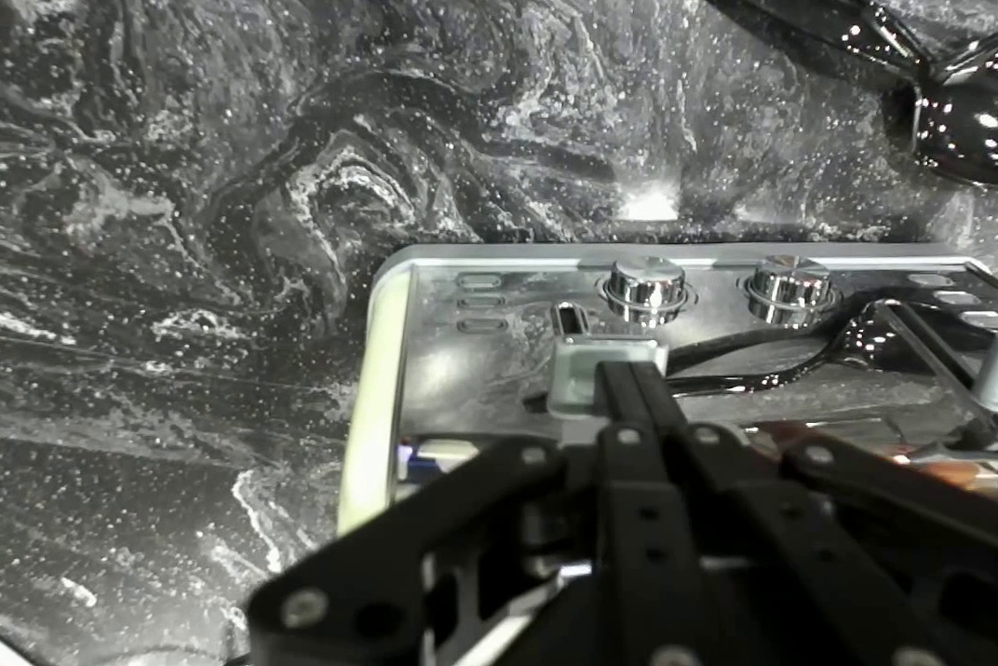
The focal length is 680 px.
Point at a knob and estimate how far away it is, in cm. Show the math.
Pixel: (646, 280)
Opposite edges: (602, 290), (685, 290)
Apparent span = 685 − 602 = 83 px
Actual span ≈ 3.1 cm
Distance from the camera = focal length × actual span / apparent span = 680 × 3.1 / 83 = 25.4 cm
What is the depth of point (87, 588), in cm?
38.8
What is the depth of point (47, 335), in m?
0.32
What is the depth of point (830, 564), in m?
0.09
